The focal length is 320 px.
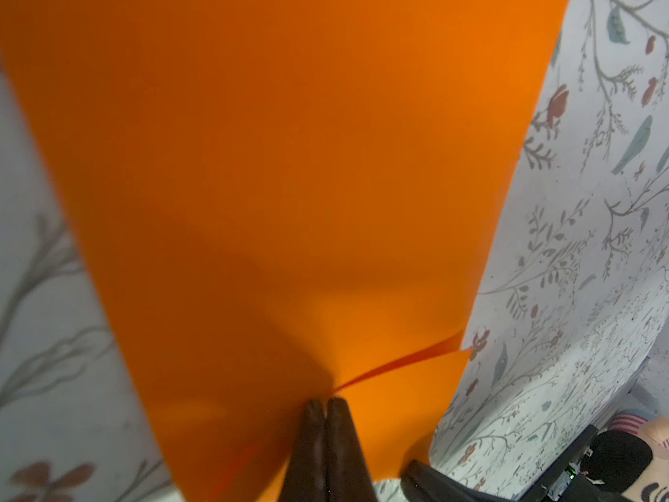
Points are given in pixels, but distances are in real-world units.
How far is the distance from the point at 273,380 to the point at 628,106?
0.572ft

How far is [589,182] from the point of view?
14.5cm

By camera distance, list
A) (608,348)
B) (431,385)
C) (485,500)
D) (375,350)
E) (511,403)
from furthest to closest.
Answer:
(608,348) → (511,403) → (485,500) → (431,385) → (375,350)

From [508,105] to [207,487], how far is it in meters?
0.128

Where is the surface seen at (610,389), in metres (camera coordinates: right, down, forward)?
(0.384, 0.178, 0.464)

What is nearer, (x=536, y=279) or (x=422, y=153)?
(x=422, y=153)

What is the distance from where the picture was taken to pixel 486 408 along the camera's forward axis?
7.48 inches

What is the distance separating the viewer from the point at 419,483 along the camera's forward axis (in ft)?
0.476

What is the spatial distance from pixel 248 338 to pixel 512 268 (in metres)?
0.113

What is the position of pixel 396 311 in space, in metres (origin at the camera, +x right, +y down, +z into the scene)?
(0.018, 0.017, 0.099)

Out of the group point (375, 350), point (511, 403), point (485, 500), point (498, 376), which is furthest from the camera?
point (511, 403)

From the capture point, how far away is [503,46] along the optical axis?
81 mm

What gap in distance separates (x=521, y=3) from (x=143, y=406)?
123 millimetres

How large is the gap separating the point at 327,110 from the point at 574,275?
0.616 feet

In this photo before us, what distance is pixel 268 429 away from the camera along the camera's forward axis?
3.49 inches

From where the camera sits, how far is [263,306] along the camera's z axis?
0.071 meters

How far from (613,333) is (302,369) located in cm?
36.0

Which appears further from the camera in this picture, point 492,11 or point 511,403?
point 511,403

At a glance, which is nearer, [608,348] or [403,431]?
[403,431]

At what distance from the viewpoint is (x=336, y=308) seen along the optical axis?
84 mm

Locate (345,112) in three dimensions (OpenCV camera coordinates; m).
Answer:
(0.002, -0.026, 0.064)

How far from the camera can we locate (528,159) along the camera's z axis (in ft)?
0.359

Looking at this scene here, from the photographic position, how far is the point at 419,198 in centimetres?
8.5
